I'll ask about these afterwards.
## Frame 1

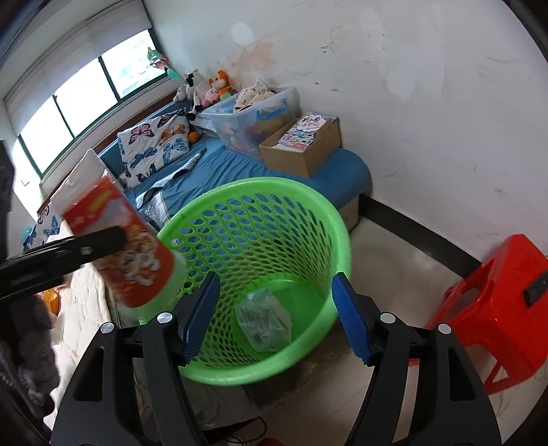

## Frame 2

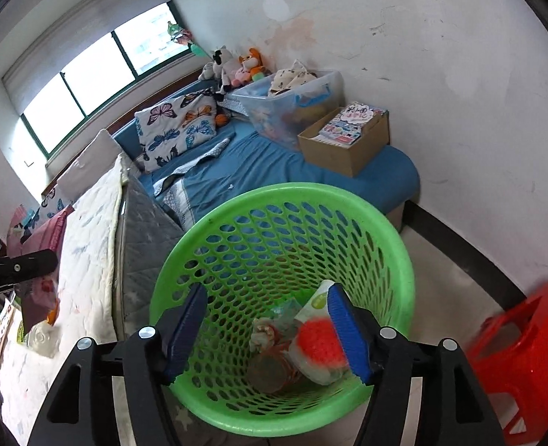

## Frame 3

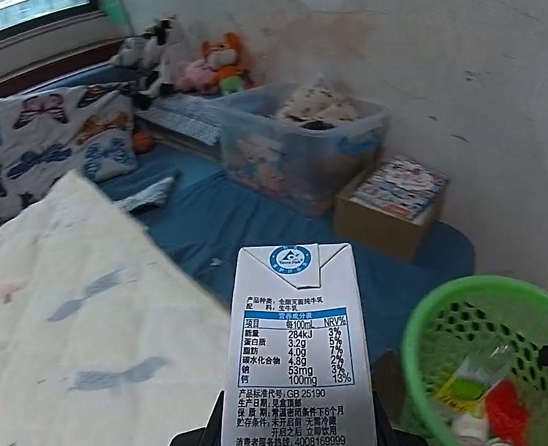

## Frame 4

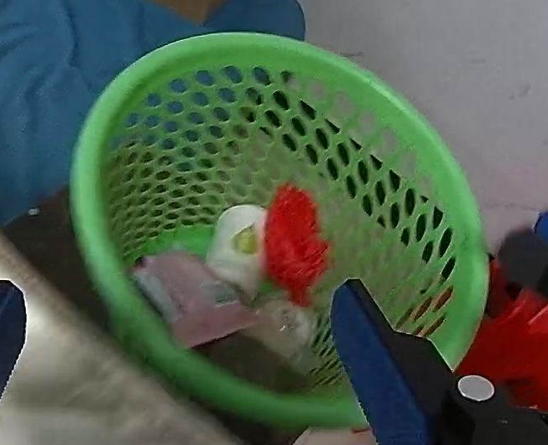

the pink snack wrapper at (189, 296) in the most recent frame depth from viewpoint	37.8 cm
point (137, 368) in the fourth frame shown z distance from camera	18.9 cm
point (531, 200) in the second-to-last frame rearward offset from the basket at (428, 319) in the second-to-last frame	43.6 cm
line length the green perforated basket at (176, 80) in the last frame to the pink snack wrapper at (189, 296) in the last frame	15.8 cm
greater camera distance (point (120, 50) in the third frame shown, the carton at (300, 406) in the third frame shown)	point (120, 50) in the third frame shown
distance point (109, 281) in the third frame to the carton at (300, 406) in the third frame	31.0 cm
